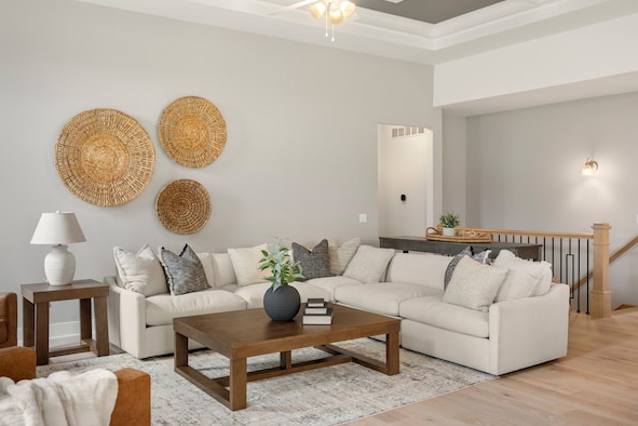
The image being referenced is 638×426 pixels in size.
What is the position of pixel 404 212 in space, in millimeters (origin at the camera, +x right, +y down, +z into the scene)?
(1319, -8, 9014)

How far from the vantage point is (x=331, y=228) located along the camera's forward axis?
7.00 meters

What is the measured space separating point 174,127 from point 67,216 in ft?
5.02

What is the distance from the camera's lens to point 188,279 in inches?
199

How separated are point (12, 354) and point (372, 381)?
2362 millimetres

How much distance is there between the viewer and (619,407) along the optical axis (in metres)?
3.60

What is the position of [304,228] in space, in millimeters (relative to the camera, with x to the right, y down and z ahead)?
(-163, 182, 6757)

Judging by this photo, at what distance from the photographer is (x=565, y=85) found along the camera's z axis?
251 inches

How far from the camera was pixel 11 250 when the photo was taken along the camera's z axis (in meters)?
4.95

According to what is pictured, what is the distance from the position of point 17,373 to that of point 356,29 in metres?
4.88

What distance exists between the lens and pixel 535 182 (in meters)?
8.29

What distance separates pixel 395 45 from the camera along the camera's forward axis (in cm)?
674

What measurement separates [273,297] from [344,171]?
3284 millimetres

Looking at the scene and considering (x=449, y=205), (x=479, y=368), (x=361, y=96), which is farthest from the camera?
(x=449, y=205)

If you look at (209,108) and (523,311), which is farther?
(209,108)

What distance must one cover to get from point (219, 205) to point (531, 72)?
149 inches

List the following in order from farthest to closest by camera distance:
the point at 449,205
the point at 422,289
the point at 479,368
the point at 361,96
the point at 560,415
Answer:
the point at 449,205 → the point at 361,96 → the point at 422,289 → the point at 479,368 → the point at 560,415

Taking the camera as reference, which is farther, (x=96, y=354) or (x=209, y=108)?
(x=209, y=108)

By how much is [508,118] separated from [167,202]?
5328mm

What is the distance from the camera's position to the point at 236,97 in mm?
6210

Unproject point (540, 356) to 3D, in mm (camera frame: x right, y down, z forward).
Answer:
(1672, 1081, 4403)

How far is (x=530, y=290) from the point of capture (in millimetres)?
4408

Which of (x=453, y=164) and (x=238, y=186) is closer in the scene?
(x=238, y=186)
